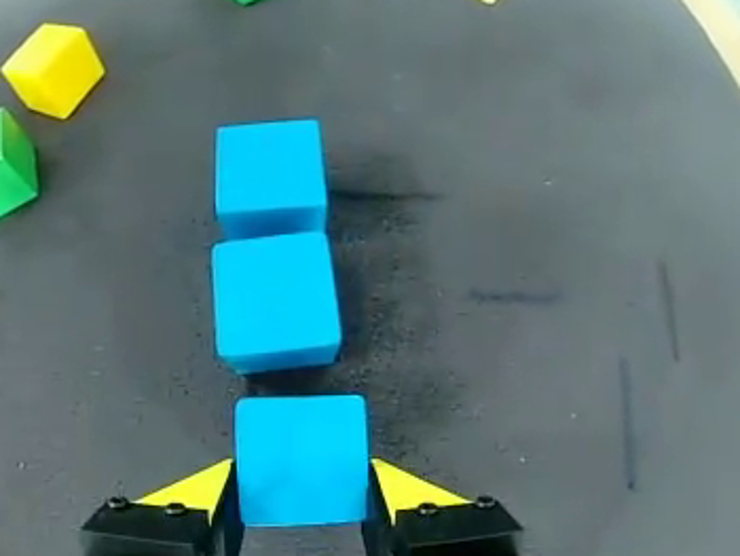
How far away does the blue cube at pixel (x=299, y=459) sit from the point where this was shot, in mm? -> about 95 millimeters
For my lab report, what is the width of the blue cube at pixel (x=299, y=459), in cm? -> about 3.0 centimeters
